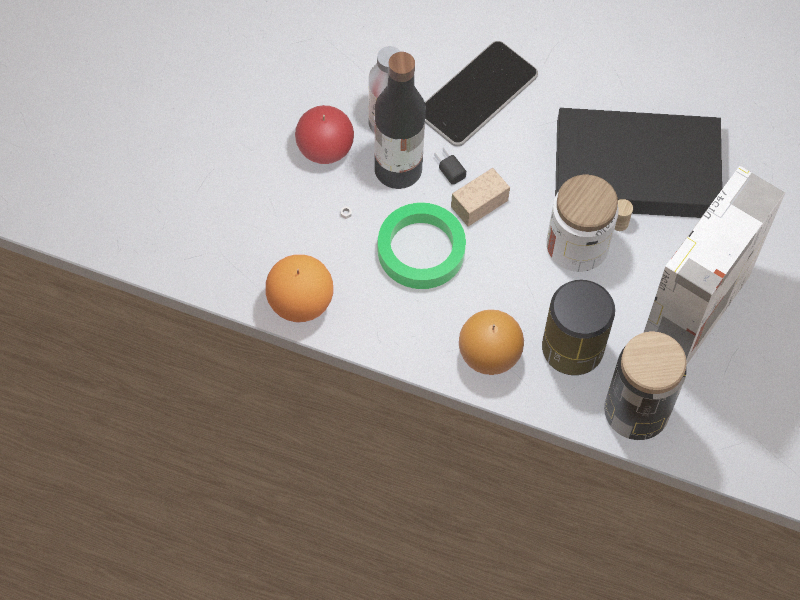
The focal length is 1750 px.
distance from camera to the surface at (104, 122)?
Approx. 7.2 ft
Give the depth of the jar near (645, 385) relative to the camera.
Approx. 6.2 ft
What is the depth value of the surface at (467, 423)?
Approx. 9.4 ft
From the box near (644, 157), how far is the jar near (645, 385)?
Approx. 1.2 ft
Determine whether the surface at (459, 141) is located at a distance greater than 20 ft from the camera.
No
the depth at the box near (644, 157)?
Approx. 7.1 ft
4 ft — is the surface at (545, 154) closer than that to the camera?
No
